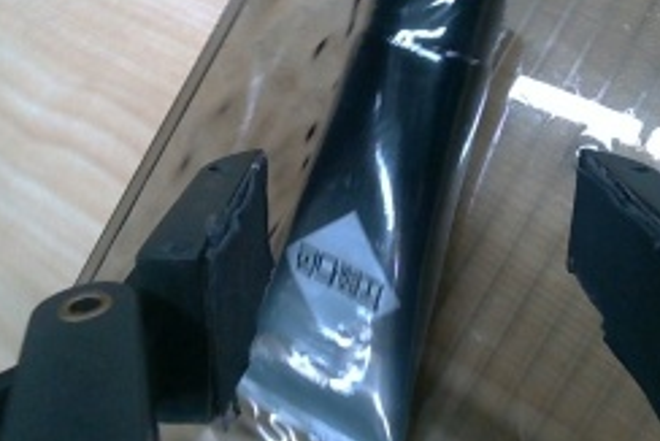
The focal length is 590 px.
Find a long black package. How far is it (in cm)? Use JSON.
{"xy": [336, 350], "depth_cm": 16.7}
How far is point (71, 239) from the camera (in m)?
0.234
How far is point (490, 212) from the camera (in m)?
0.179
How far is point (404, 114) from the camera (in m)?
0.154
